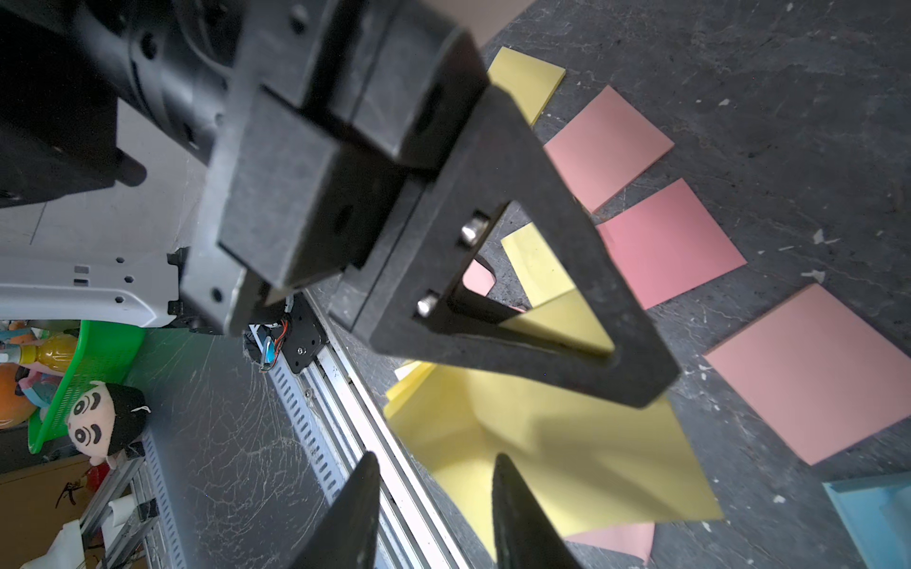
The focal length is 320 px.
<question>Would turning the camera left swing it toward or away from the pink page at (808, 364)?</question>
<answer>Away from</answer>
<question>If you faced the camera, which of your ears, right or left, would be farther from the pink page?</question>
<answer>Right</answer>
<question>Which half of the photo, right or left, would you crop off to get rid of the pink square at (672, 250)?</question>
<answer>Right</answer>
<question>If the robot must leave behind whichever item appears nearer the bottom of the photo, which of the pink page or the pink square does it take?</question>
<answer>The pink square</answer>
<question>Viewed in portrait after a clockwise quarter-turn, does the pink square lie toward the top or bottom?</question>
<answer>Bottom</answer>
